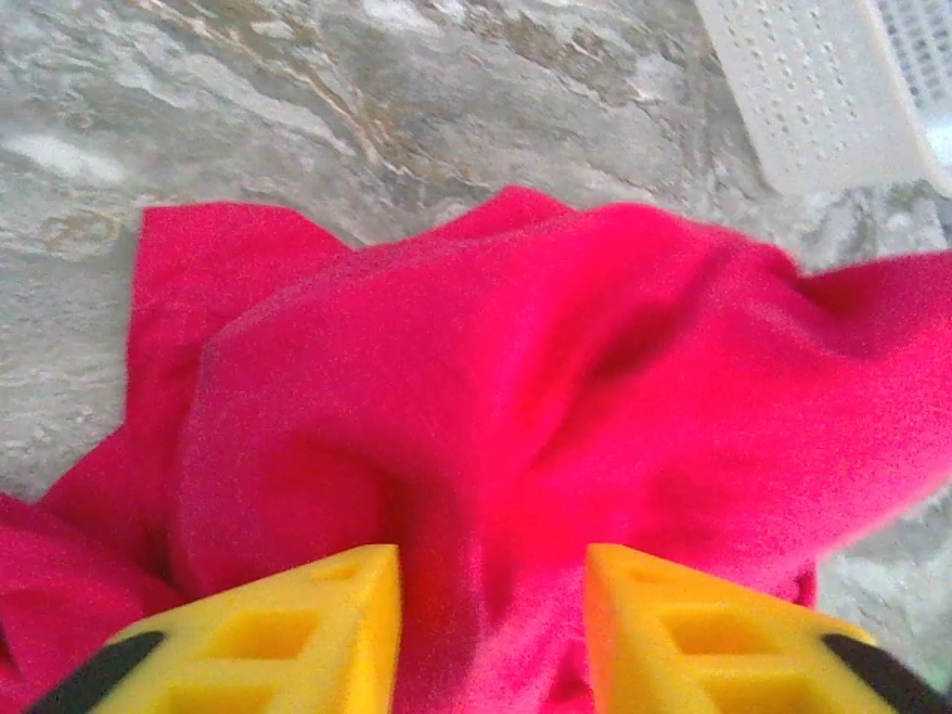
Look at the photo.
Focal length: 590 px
Determine the axial distance between the fingertips and the basket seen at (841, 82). (in centimetres) Answer in a sentence. The remaining forward travel before the fingers are even with the basket is 28.8 cm.
In the wrist cam, what up/down offset separates the end effector's pointing axis from the basket? (in centimetres) Answer in a sentence. In the wrist view, the vertical jog that puts the tool tip in line with the basket is 7.2 cm up.
Estimate how far the basket sits to the left or right of the gripper tips. (in centimetres) Answer in a sentence. The arm's lateral step to align the jaws with the basket is 19.4 cm right.
